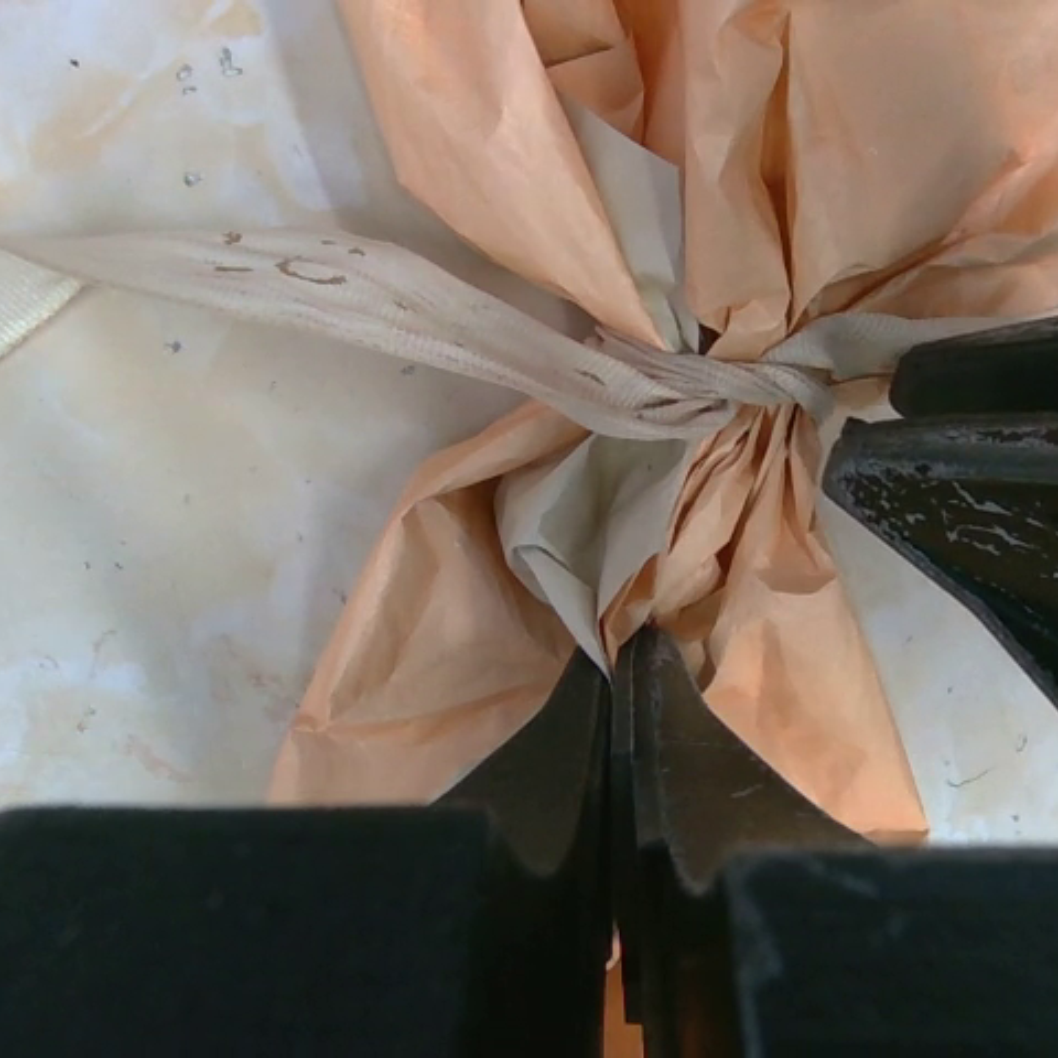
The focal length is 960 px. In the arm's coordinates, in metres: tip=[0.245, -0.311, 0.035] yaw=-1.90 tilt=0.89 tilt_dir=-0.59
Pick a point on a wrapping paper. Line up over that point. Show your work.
Wrapping paper: at (933, 155)
Going straight down, the gripper lands at: (590, 634)
Error right in the image ≈ 0.035 m
Error up in the image ≈ 0.071 m
Image right, in the arm's axes = (cos(yaw), sin(yaw)) = (cos(-1.90), sin(-1.90)) = (-0.323, -0.946)
Image up, in the arm's axes = (-sin(yaw), cos(yaw)) = (0.946, -0.323)
Move = error right * image right + error up * image up = 0.035 * (-0.323, -0.946) + 0.071 * (0.946, -0.323) = (0.056, -0.056) m
Goal = tip + move = (0.245, -0.311) + (0.056, -0.056) = (0.301, -0.367) m
Distance to move = sqrt(0.056^2 + (-0.056)^2) = 0.079 m
Lined up already (within 0.02 m)? 0.079 >= 0.02, so no
